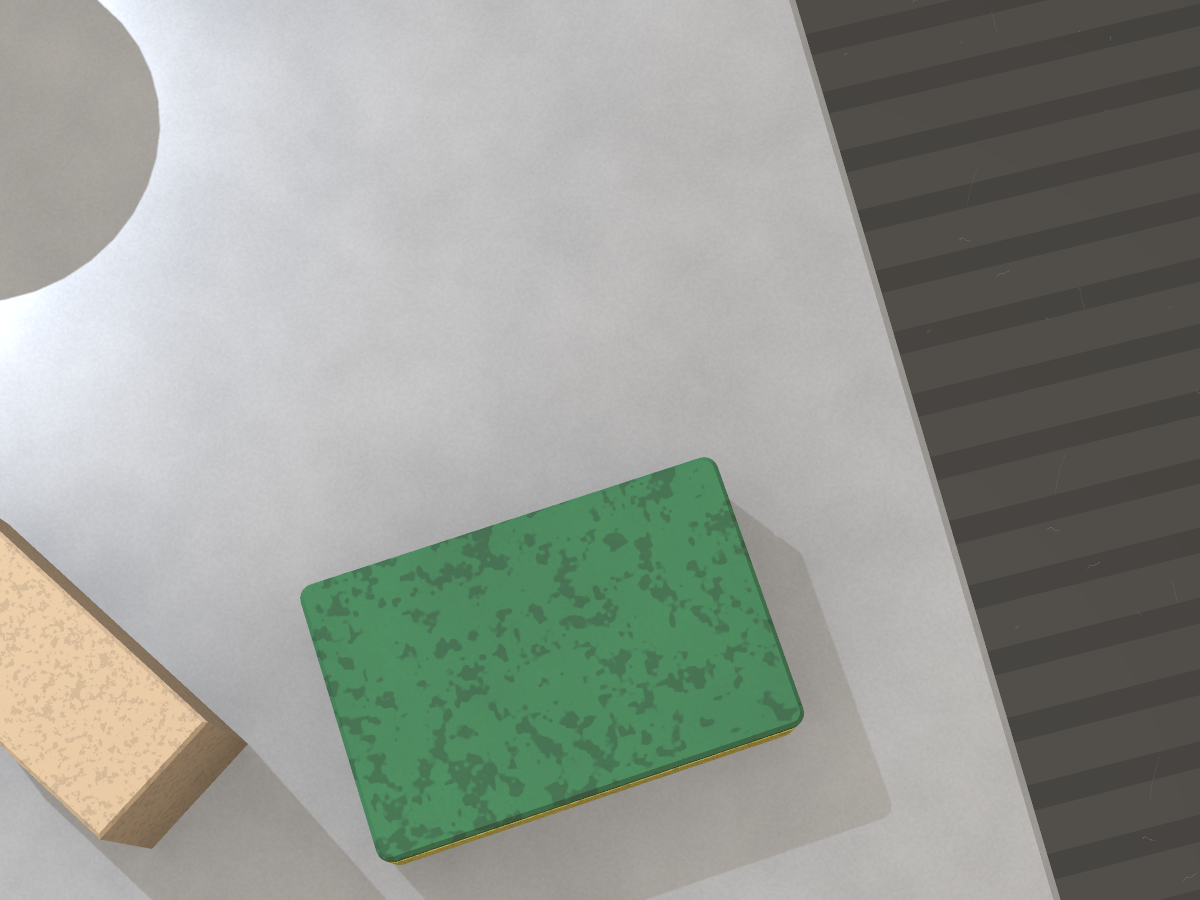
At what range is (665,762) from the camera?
0.448 m

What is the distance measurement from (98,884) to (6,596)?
78 mm

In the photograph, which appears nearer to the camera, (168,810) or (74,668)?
(74,668)

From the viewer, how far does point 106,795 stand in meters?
0.419

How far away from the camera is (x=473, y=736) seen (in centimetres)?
44.9

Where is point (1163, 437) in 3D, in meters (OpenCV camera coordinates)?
(0.369, -0.008, 1.356)

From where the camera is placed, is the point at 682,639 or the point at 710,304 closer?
the point at 682,639

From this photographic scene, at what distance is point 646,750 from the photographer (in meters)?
0.449

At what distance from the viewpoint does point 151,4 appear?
514 mm

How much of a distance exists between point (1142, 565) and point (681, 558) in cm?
94.1

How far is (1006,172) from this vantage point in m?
1.397

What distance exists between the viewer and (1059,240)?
1.387 metres

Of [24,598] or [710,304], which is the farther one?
[710,304]

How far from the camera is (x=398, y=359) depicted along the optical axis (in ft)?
1.620

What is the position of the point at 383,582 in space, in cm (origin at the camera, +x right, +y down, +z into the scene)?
(-4.8, 2.9, 45.7)

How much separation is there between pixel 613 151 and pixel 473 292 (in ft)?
0.162

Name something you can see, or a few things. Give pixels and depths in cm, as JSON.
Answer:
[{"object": "sponge", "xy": [550, 661], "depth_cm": 45.3}]

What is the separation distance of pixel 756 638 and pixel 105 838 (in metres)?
0.144
